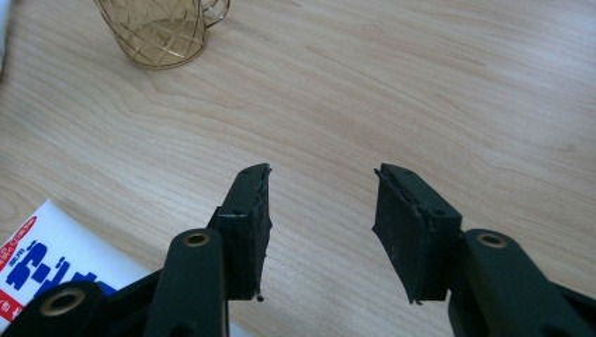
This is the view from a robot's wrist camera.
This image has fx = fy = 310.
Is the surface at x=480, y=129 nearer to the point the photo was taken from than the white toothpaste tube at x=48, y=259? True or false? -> False.
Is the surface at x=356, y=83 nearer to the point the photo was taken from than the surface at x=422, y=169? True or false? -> False.
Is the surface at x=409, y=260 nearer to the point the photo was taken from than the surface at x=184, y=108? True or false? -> True.
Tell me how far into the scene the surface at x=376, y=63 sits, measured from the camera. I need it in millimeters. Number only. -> 255
